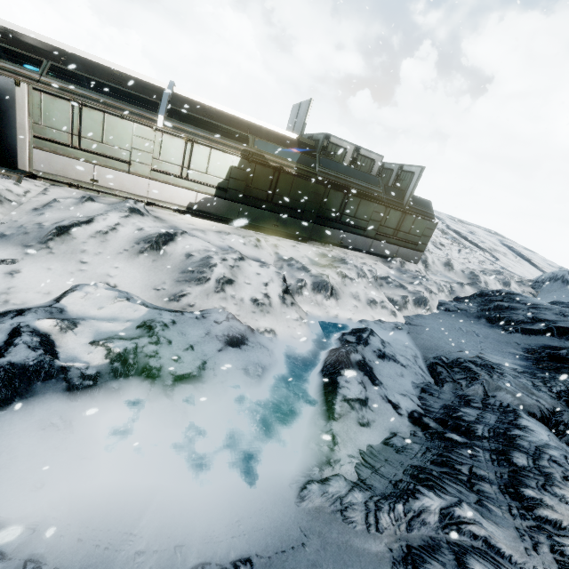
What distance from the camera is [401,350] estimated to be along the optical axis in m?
8.45

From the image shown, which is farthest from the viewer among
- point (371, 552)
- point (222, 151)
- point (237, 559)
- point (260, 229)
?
point (260, 229)

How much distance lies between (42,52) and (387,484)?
16.4 metres

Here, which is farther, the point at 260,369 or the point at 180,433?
the point at 260,369

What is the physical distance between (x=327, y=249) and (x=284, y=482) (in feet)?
37.7

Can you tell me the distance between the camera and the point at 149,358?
194 inches

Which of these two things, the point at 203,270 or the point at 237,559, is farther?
the point at 203,270

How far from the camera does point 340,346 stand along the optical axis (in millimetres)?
7648

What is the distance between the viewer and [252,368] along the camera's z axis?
5.77 meters

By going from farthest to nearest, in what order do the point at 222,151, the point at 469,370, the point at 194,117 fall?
the point at 194,117 > the point at 222,151 > the point at 469,370

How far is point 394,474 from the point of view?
4164mm

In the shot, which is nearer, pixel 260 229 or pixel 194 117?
pixel 260 229

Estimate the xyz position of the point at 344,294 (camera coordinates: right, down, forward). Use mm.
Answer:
(2165, 369, 10266)

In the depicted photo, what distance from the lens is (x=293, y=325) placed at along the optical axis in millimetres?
7797

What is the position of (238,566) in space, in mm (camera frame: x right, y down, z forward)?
(-462, 2849, 2871)

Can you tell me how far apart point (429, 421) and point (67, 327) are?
683 centimetres

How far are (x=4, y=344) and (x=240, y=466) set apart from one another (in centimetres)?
386

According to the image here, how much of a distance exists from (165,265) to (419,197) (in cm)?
1424

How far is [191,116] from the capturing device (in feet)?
49.3

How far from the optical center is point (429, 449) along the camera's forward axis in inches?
185

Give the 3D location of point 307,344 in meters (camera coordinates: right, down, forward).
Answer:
(0.59, 1.57, 7.46)

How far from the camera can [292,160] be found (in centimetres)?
1283

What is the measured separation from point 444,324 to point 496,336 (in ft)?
5.49
